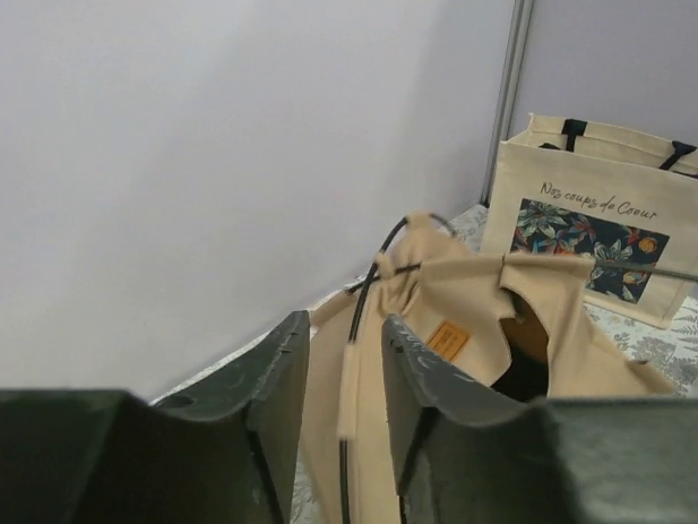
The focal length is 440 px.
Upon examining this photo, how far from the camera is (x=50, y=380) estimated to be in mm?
534

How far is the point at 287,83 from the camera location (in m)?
0.58

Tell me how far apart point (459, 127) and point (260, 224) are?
0.48 m

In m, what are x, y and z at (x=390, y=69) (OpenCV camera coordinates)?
(0.066, -0.304, 0.697)

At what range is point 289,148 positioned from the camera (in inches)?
24.79

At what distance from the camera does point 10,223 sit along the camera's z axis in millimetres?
433

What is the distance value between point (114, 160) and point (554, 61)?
0.80 metres

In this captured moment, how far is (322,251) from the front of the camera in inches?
30.70

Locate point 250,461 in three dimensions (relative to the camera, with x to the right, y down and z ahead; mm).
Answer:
(-18, 36, 78)

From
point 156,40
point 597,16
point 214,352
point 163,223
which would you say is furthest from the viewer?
point 597,16

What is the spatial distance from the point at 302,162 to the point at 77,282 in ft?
1.10

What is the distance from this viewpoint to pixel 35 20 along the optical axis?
1.248 feet

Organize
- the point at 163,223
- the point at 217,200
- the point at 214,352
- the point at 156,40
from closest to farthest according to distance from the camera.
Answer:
1. the point at 156,40
2. the point at 163,223
3. the point at 217,200
4. the point at 214,352

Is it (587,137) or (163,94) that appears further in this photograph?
(587,137)

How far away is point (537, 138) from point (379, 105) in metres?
0.32

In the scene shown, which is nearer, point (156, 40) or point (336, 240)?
point (156, 40)

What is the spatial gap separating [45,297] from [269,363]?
504mm

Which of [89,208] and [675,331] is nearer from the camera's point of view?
[89,208]

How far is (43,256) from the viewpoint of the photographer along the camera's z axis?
467mm

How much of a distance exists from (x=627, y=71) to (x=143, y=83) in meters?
0.78

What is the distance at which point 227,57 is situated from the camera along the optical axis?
51.1 cm

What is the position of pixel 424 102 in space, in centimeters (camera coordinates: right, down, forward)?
(13.5, -28.4, 78.7)

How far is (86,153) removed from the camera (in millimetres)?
453
